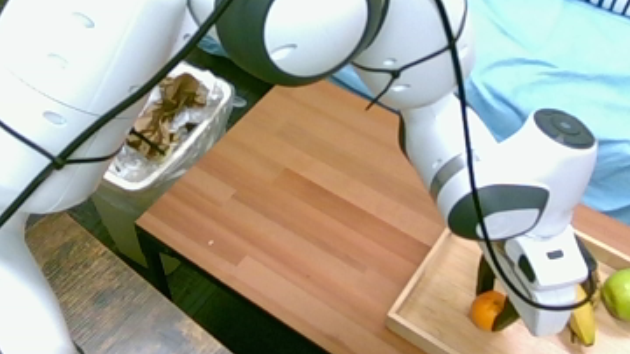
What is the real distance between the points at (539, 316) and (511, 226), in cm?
16.0
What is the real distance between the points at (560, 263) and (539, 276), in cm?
2.9
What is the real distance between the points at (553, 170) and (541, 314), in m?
0.196
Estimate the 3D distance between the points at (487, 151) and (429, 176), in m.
0.069
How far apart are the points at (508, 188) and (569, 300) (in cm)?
19.2
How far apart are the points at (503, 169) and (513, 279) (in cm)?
21.7
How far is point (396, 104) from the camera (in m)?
0.591
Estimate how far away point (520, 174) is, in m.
0.738
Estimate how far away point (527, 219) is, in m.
0.746
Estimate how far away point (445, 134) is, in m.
0.795
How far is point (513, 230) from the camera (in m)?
0.752
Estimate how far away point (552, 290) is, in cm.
81.3
